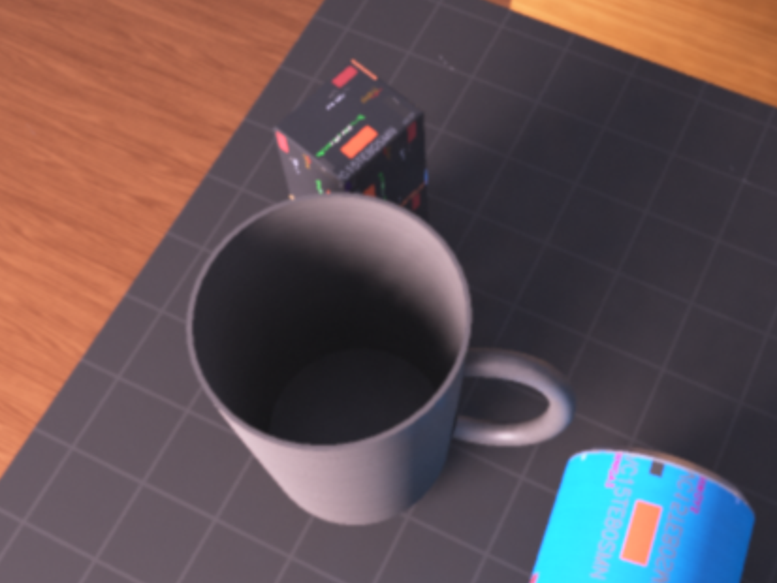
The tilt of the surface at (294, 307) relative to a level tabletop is 86°.
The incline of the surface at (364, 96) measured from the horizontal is 0°.
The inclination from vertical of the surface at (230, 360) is 4°.
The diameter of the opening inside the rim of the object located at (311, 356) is 9.2 cm.
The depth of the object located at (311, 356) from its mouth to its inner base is 12.0 cm.
